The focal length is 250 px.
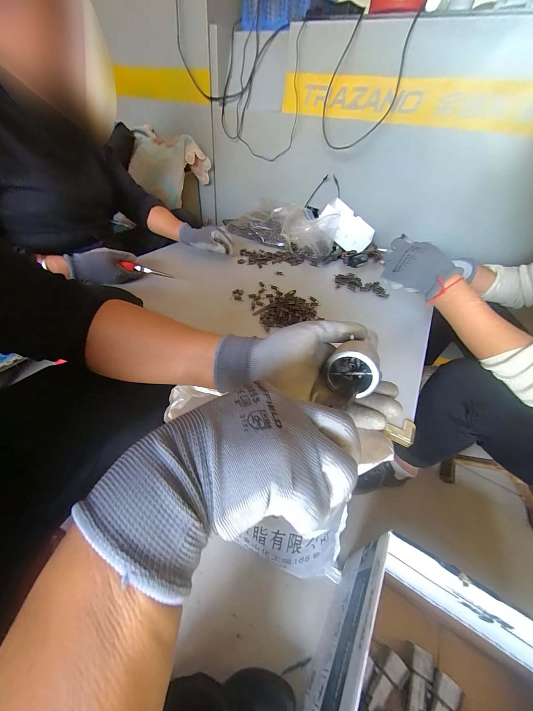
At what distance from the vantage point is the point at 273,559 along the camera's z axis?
1.722ft

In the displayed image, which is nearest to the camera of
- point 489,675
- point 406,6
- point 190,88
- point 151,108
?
point 489,675

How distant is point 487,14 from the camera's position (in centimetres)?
54.5

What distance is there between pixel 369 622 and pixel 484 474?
0.688 m

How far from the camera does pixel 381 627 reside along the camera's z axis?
52.5 centimetres

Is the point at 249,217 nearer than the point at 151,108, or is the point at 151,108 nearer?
the point at 249,217

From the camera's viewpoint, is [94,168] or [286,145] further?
[286,145]

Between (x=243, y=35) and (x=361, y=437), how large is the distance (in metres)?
1.154

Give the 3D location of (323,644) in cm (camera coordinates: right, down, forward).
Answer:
(11.4, 58.6, 50.3)

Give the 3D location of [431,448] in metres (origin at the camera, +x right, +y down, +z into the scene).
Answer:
(0.339, 0.193, 0.529)

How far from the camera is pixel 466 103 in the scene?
621 mm

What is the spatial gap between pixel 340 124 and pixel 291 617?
129.3cm

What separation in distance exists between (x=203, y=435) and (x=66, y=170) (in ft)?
2.238

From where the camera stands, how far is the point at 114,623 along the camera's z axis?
0.081 metres

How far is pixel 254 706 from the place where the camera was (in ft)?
1.423

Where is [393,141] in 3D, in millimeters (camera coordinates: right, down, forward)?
(355, -601, 742)

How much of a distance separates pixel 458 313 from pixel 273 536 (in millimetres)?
531

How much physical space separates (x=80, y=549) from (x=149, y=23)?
4.471 ft

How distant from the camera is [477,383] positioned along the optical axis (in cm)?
43.9

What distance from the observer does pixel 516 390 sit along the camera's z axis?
0.399 meters

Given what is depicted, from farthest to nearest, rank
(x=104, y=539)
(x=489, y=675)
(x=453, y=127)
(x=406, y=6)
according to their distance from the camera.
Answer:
(x=453, y=127), (x=406, y=6), (x=489, y=675), (x=104, y=539)

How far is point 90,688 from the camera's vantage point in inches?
2.82
